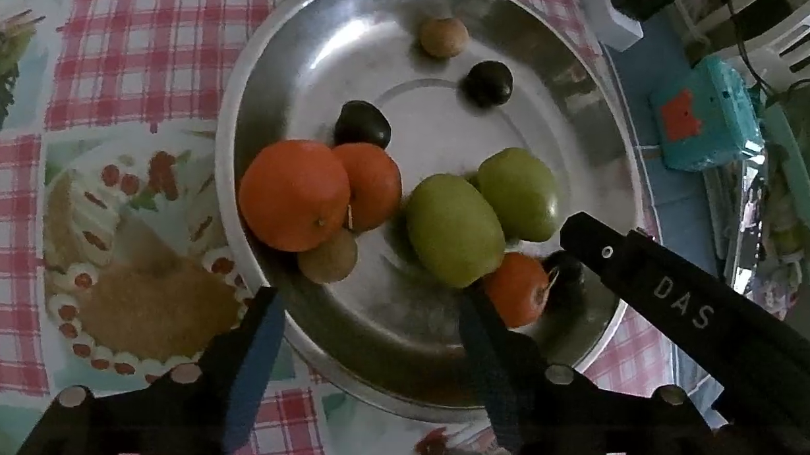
The green lime-like fruit near (x=454, y=229) to the steel plate near (x=377, y=333), how far?
=> 5.7 centimeters
Find the true width of the green lime-like fruit near (x=454, y=229).
=> 3.7 centimeters
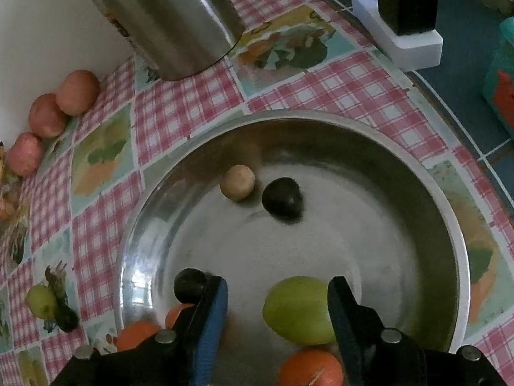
The dark fruit near (x=282, y=198) to the steel bowl near (x=378, y=223), how far?
=> 6.3 centimeters
Find the true width of the dark fruit near (x=282, y=198).
=> 2.7 centimeters
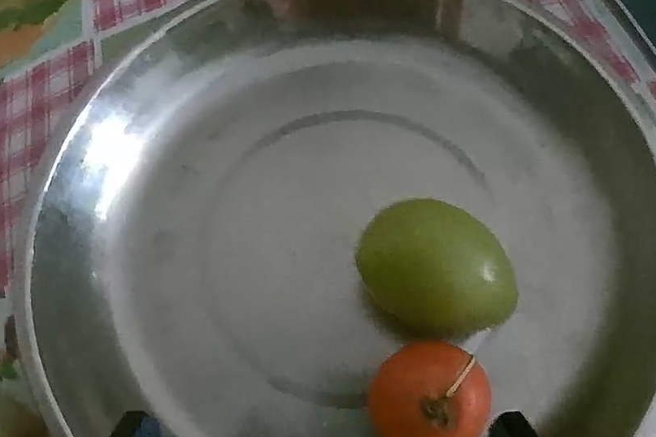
The green oval fruit near (x=433, y=265) to the round shallow steel dish near (x=207, y=192), how far?
=> 9.5 centimeters
Find the true width of the green oval fruit near (x=433, y=265).
=> 4.1 centimeters
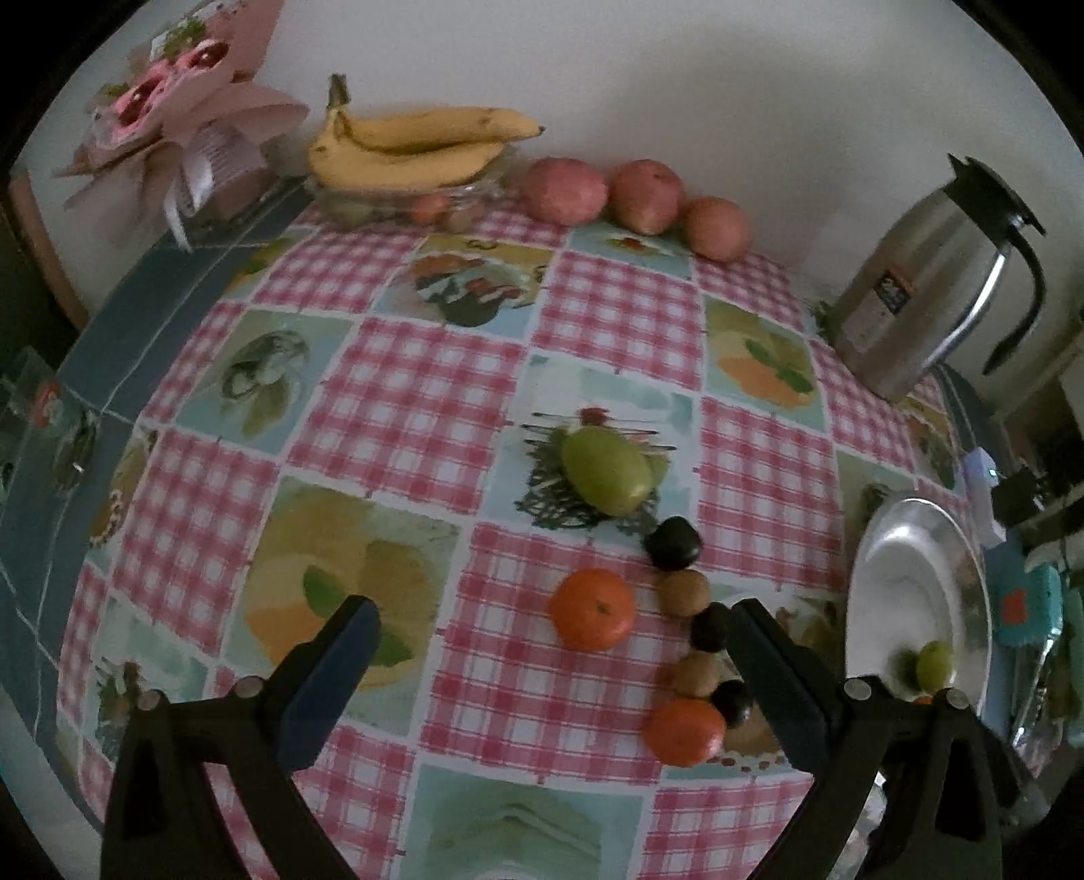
The green fruit near (x=608, y=468) to the orange near (x=593, y=606), how far?
=> 6.7 centimeters
Find the true width of the green fruit near (x=608, y=468).
=> 5.0 centimeters
